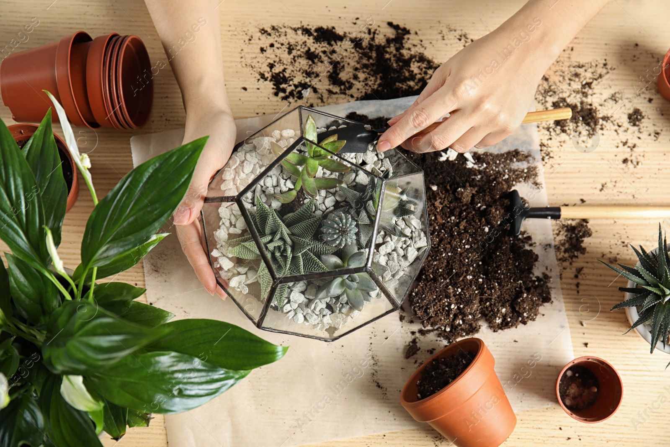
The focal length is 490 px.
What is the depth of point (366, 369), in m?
0.487
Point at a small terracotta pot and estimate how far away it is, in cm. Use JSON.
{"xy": [66, 76], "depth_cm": 44.2}
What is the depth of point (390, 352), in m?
0.490
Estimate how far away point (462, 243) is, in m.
0.494
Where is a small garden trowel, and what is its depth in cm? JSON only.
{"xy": [372, 135], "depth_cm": 44.7}
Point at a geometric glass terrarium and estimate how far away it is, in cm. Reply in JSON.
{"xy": [315, 228], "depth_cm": 38.6}
